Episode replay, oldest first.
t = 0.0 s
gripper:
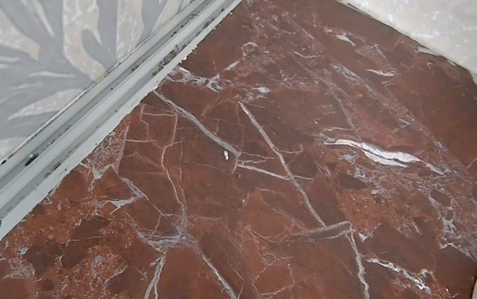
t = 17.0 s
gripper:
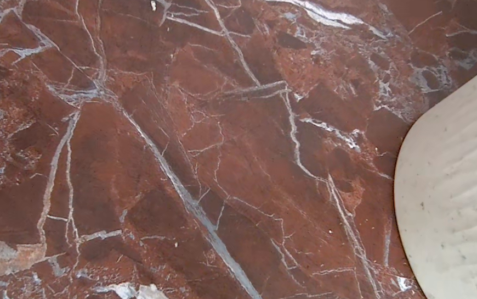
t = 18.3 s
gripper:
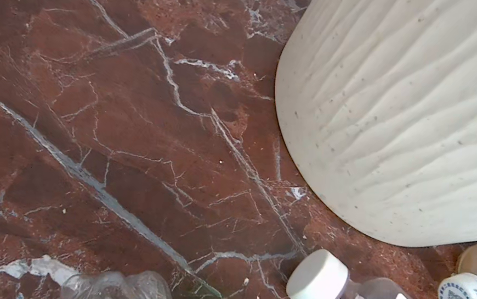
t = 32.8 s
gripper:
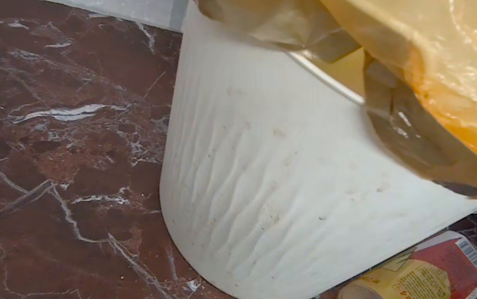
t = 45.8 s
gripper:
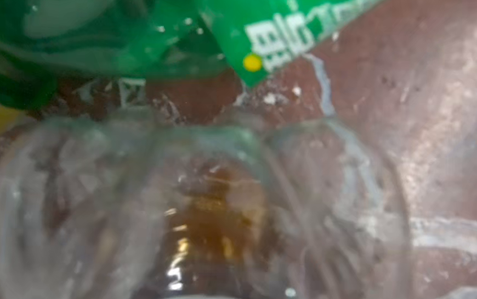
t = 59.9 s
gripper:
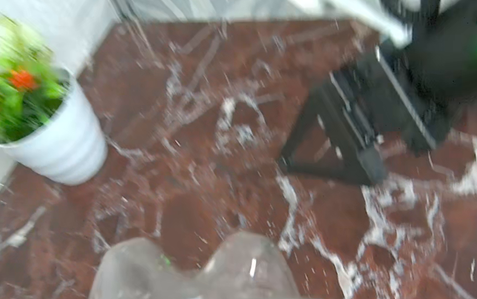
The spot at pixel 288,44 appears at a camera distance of 55 cm.
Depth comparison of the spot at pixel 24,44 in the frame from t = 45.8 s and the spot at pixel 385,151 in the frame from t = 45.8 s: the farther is the spot at pixel 385,151 in the frame from t = 45.8 s.
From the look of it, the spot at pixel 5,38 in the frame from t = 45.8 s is 7 cm from the camera.
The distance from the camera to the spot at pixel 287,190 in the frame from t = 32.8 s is 21 cm.
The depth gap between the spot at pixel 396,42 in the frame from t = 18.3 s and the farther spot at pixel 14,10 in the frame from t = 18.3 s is 7 cm.
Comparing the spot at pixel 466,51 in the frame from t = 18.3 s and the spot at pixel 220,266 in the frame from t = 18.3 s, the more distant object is the spot at pixel 220,266 in the frame from t = 18.3 s.
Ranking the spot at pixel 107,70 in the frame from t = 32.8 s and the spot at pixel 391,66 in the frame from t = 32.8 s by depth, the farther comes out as the spot at pixel 107,70 in the frame from t = 32.8 s.
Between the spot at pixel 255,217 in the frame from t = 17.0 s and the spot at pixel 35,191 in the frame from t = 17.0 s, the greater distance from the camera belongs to the spot at pixel 255,217 in the frame from t = 17.0 s.
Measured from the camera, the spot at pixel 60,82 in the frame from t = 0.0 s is 36 cm away.
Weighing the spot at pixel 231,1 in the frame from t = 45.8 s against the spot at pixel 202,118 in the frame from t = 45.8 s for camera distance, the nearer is the spot at pixel 231,1 in the frame from t = 45.8 s.
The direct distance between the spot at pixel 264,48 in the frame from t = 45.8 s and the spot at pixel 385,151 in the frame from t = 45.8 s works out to 4 cm.
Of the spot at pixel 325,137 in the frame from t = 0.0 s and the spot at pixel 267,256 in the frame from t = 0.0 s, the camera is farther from the spot at pixel 325,137 in the frame from t = 0.0 s.
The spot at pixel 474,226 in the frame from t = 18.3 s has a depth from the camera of 24 cm.
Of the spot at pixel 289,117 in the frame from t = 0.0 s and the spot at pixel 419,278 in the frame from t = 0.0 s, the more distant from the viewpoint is the spot at pixel 289,117 in the frame from t = 0.0 s.
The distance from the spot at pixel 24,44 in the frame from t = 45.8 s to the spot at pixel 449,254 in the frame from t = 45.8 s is 10 cm.
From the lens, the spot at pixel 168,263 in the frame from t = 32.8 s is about 34 cm away.
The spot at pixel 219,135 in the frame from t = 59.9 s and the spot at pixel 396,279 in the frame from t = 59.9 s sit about 26 cm from each other.
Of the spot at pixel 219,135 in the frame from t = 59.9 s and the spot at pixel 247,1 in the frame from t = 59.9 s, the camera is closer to the spot at pixel 219,135 in the frame from t = 59.9 s.
